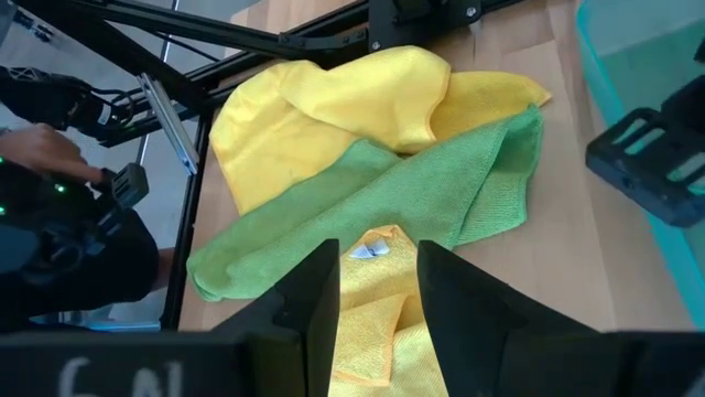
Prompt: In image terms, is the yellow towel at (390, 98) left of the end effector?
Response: No

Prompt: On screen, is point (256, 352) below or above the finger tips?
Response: In the frame, point (256, 352) is below the finger tips.

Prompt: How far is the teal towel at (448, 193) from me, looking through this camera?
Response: I'd say 31.7 cm.

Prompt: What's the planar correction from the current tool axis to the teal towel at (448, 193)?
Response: Move the gripper 7.4 cm right and 5.2 cm down.

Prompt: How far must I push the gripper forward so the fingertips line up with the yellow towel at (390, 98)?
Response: 30.1 cm more.

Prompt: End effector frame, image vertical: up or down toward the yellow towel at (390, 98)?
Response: It's up.

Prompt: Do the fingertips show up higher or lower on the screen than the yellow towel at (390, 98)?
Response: The fingertips are lower in the picture.

